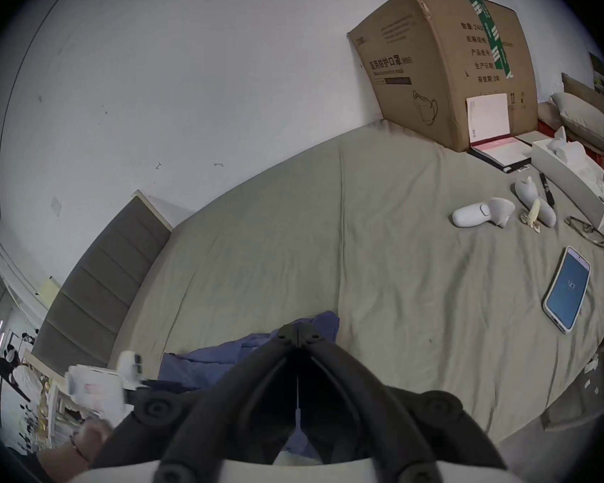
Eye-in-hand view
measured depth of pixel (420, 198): 395 mm
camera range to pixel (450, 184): 379 mm
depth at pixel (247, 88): 782 mm
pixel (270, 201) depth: 713 mm
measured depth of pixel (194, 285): 558 mm
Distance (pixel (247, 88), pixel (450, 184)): 956 mm
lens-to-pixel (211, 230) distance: 804 mm
